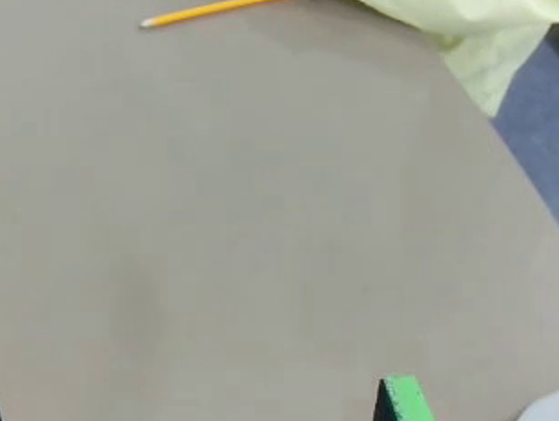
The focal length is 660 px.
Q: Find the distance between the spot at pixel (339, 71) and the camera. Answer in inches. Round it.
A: 24 in
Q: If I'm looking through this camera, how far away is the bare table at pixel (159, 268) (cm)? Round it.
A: 50 cm
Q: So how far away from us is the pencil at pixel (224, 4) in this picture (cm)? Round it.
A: 62 cm
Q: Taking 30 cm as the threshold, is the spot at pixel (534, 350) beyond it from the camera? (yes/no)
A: yes
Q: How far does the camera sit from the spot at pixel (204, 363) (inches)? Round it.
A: 19 in
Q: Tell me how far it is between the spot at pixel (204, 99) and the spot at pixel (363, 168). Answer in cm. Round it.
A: 15 cm
